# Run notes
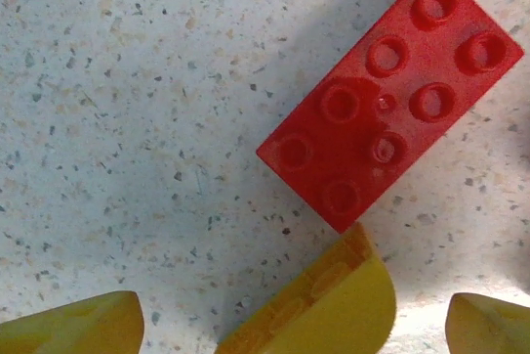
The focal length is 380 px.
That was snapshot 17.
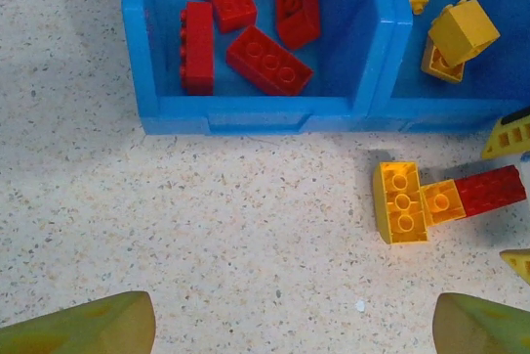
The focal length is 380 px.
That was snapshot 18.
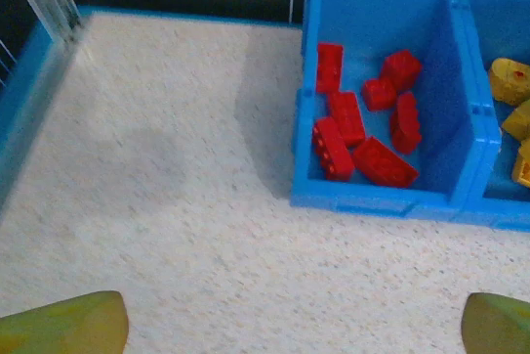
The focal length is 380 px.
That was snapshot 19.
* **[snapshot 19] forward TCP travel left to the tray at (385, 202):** 23cm
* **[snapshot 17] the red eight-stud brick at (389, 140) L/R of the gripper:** right
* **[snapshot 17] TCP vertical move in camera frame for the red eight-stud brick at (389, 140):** up
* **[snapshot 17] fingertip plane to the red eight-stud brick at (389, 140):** 2cm
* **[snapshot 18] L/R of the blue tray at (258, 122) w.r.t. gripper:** left
